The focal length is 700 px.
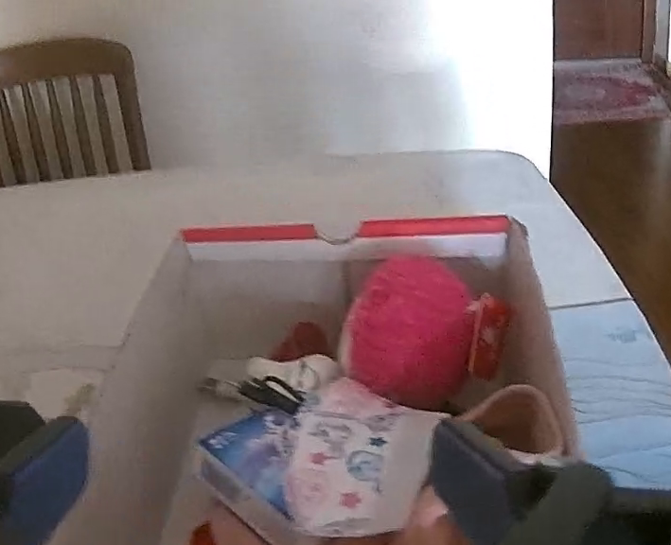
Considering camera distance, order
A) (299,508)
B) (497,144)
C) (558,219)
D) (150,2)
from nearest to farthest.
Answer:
(299,508) < (558,219) < (150,2) < (497,144)

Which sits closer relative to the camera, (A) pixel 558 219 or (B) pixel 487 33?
(A) pixel 558 219

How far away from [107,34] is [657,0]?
2638 mm

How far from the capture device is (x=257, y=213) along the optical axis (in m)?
0.681

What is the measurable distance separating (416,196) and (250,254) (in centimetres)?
27.5

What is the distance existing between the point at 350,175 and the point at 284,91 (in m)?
0.764

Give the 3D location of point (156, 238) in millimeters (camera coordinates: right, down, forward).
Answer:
(-169, -32, 656)

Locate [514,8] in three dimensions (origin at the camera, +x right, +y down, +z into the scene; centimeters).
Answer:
(37.7, -53.6, 135.4)

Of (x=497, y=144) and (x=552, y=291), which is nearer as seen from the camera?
(x=552, y=291)

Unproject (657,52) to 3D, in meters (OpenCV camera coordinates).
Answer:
(1.551, -1.027, 3.007)

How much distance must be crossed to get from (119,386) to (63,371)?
19.6 cm

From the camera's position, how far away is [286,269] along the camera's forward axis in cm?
45.3

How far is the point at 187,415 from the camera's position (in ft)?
1.425

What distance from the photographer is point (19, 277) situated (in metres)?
0.621

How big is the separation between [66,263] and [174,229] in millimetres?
109

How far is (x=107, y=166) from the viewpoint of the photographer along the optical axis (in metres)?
1.422

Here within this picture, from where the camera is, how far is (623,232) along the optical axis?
1.950m

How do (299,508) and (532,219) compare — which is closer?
(299,508)

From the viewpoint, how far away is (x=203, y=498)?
39.7 centimetres

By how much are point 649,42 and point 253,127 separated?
244.7 cm

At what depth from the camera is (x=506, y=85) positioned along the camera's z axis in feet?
4.748

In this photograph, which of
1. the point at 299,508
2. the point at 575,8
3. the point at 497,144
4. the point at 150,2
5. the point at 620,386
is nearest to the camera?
the point at 299,508

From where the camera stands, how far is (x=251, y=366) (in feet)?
1.272
